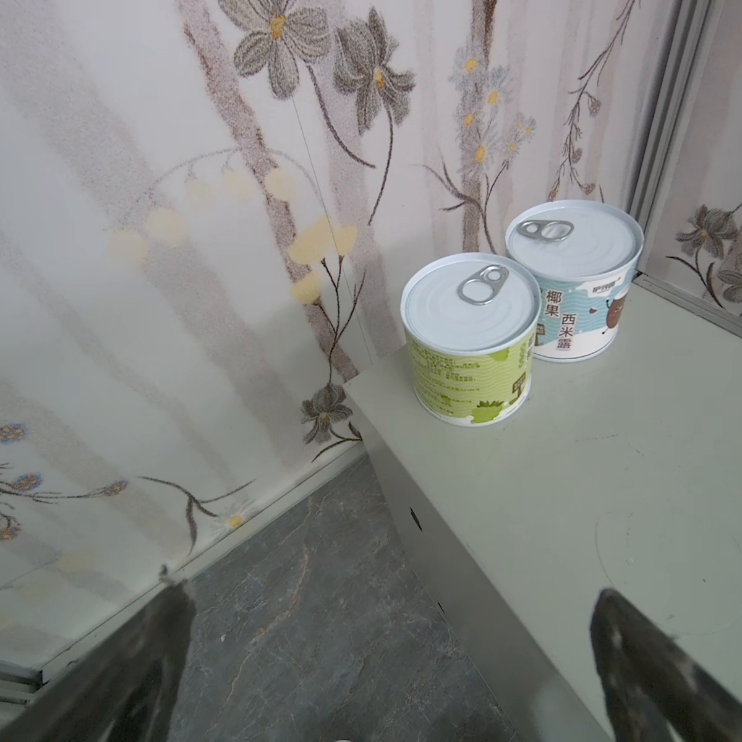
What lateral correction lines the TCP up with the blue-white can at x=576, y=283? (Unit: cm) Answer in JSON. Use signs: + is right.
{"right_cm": 10.3}
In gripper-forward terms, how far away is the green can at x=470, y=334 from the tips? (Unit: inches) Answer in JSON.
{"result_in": 5.2}
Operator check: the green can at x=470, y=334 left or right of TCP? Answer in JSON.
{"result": "right"}
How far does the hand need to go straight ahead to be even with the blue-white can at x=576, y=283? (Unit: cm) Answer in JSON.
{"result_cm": 15.5}
